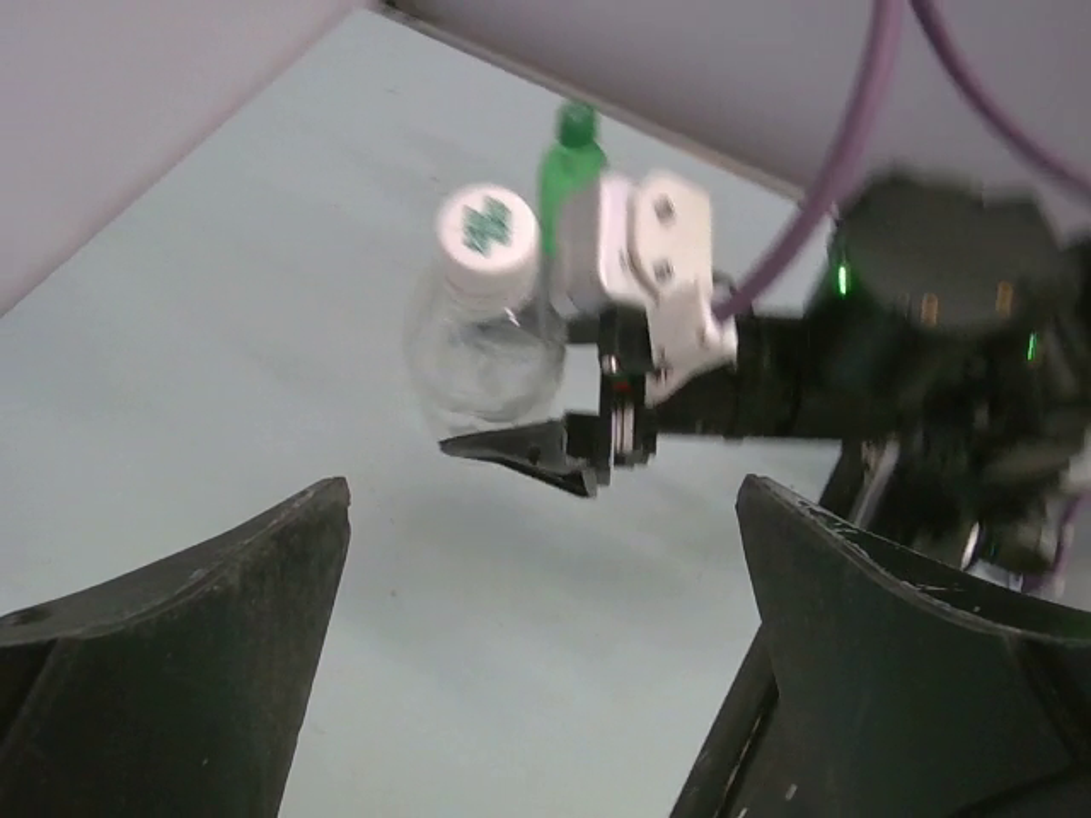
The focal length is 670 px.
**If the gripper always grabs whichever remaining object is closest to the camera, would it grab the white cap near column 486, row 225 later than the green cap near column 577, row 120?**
no

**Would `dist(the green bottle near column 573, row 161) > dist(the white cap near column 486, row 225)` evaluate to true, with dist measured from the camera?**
yes

